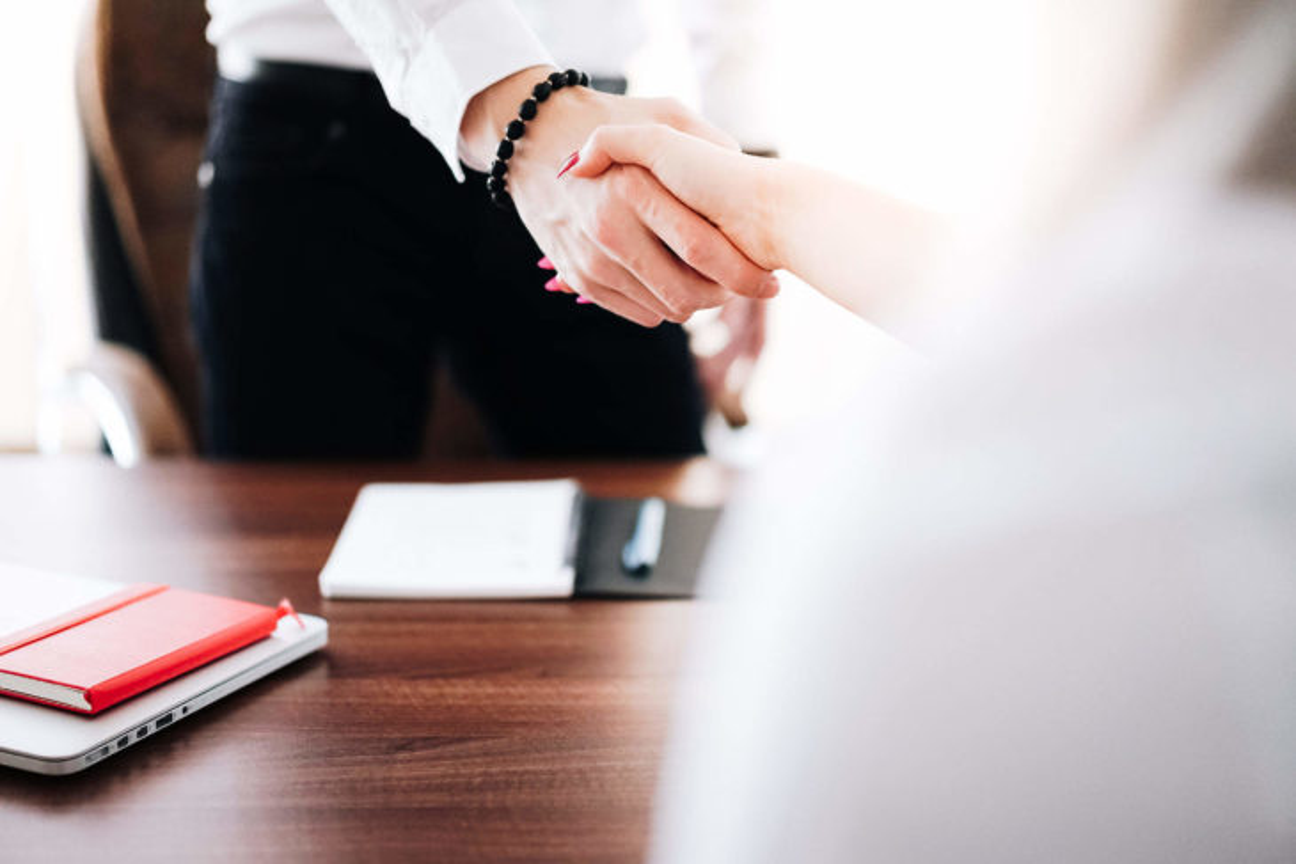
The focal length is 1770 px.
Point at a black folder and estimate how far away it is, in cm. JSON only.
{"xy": [620, 531], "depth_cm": 114.5}
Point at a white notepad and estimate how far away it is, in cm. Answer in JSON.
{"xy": [457, 541], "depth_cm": 112.4}
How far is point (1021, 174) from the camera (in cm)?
75.7
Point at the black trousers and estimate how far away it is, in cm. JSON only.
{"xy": [398, 298], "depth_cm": 132.5}
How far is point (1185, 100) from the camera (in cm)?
71.3
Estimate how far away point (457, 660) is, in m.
0.97
